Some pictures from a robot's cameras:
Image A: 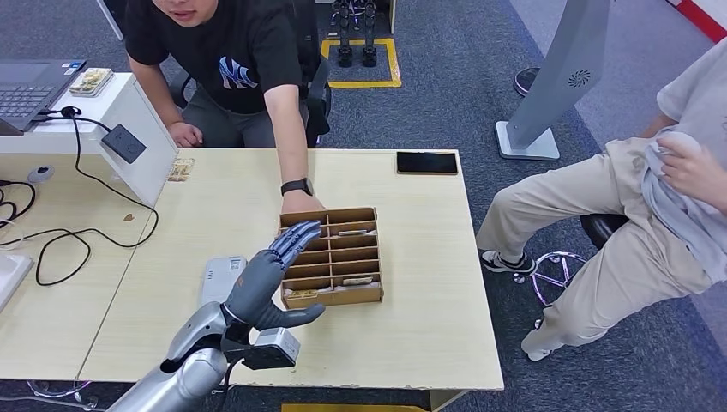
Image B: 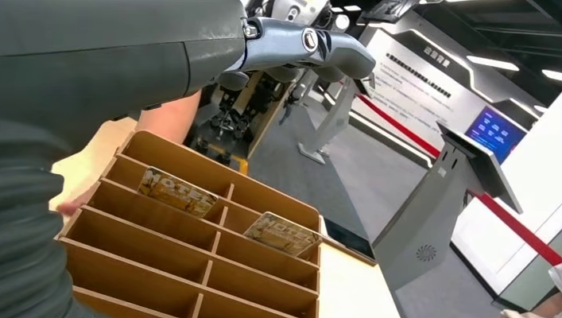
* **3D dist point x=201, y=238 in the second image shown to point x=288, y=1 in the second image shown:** 170.7 centimetres
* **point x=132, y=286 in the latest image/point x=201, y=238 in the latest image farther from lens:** point x=201, y=238 in the latest image
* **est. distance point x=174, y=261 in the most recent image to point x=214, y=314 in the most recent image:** 4.8 centimetres
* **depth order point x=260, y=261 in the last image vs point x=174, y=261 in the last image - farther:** point x=260, y=261 in the last image
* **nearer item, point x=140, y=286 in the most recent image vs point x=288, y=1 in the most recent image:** point x=140, y=286 in the most recent image
